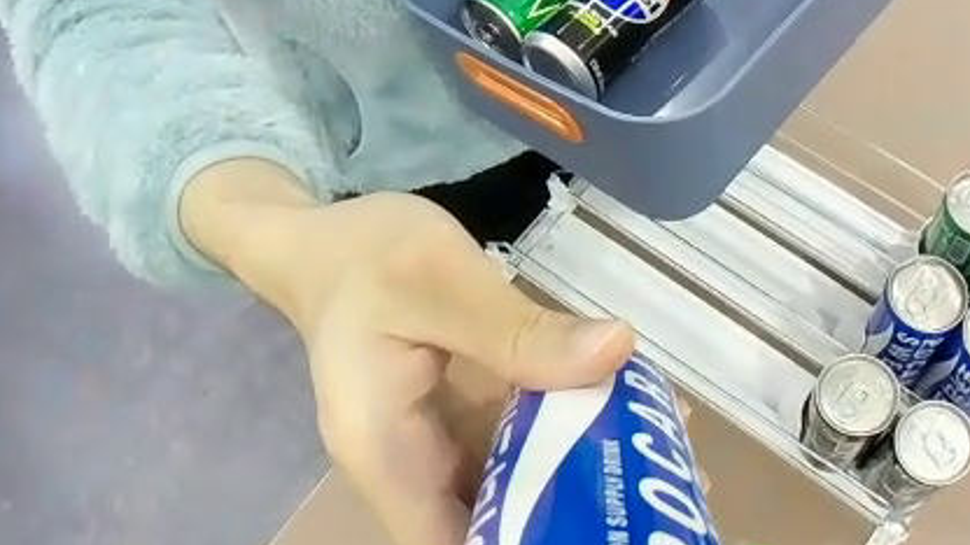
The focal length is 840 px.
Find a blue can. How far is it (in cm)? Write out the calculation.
Position in the image: (924, 301)
Edge pixels: (882, 293), (945, 338)
Apparent size = √((945 − 882)² + (338 − 293)²) = 77 px
Real size ≈ 4.7 cm
Depth = focal length × real size ÷ apparent size = 840 × 4.7 ÷ 77 = 51.3 cm
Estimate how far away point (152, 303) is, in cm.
175.0
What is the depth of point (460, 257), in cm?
22.4
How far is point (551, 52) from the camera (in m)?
0.403
